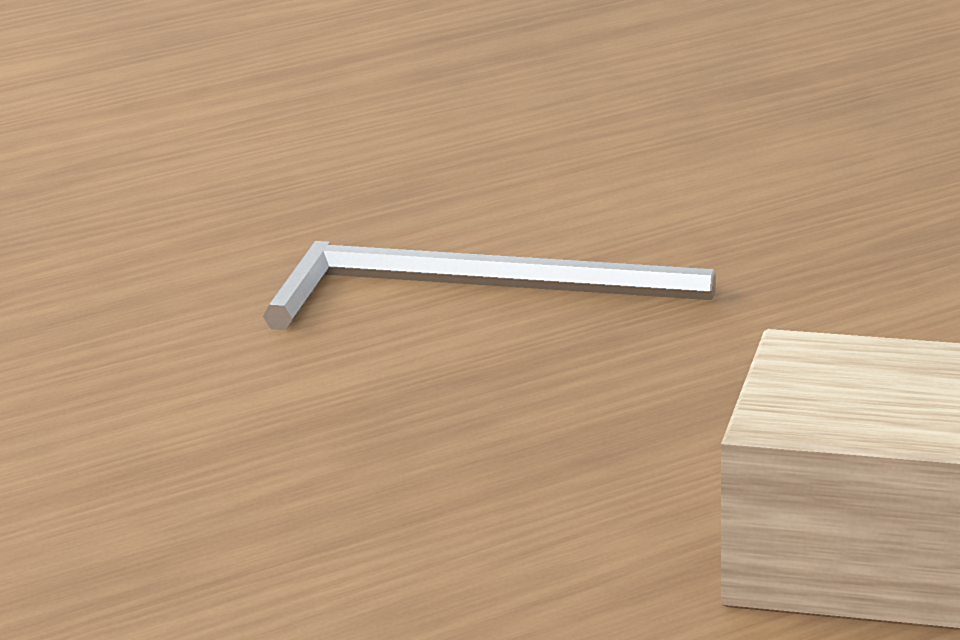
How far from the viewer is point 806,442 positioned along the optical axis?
460 mm

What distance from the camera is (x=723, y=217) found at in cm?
62.6

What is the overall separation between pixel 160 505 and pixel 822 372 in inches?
4.84

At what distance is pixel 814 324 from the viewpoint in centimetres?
57.5

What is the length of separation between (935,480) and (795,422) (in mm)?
25

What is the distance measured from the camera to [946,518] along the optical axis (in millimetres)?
458

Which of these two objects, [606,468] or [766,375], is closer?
[766,375]

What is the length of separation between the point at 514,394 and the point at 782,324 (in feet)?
0.200

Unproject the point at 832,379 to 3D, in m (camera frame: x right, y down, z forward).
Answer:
(0.059, 0.010, 0.480)

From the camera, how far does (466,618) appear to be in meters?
0.476

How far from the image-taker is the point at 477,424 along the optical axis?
54.0cm

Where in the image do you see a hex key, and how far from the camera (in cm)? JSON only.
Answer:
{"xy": [482, 274], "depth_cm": 59.6}

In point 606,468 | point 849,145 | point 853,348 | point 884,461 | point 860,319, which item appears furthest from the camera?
point 849,145

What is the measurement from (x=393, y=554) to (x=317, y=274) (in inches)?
4.50

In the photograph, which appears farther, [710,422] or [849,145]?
[849,145]

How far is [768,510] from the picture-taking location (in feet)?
1.527

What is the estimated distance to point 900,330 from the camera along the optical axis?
1.873ft

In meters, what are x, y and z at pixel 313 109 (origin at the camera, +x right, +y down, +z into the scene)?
(-0.041, -0.051, 0.697)
